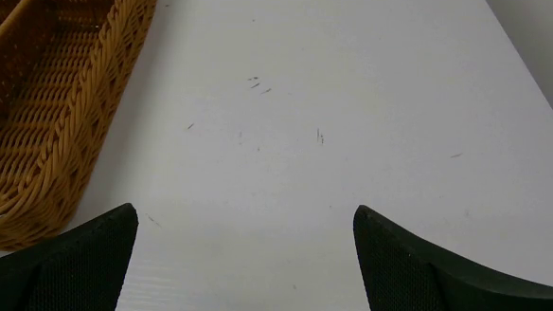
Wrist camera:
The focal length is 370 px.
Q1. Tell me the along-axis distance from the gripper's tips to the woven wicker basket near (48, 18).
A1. 283 mm

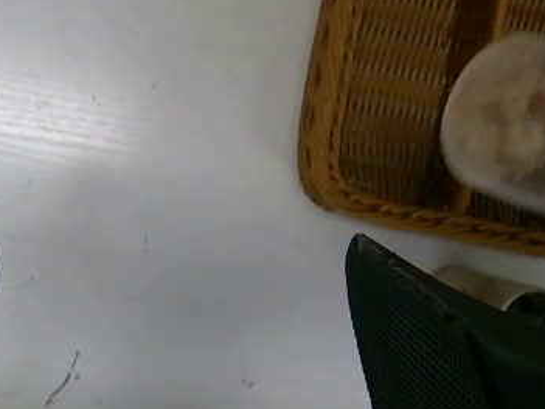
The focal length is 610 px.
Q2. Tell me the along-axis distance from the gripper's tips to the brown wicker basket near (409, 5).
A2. 282 mm

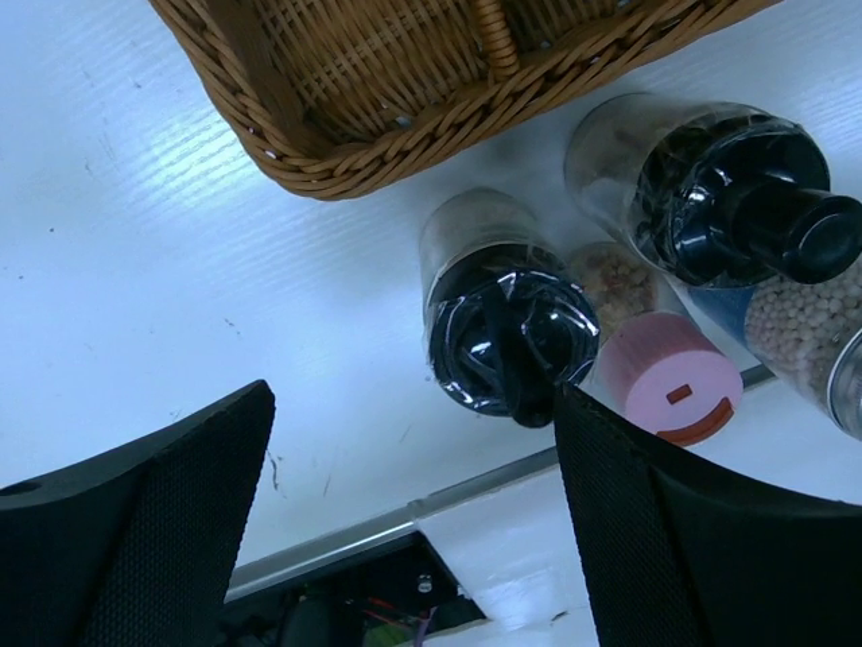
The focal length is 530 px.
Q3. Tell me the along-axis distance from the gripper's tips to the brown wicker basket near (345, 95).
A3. 153 mm

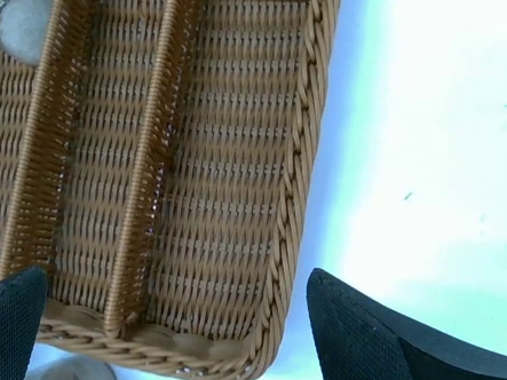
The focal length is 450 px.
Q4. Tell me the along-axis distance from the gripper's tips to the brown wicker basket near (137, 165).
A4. 127 mm

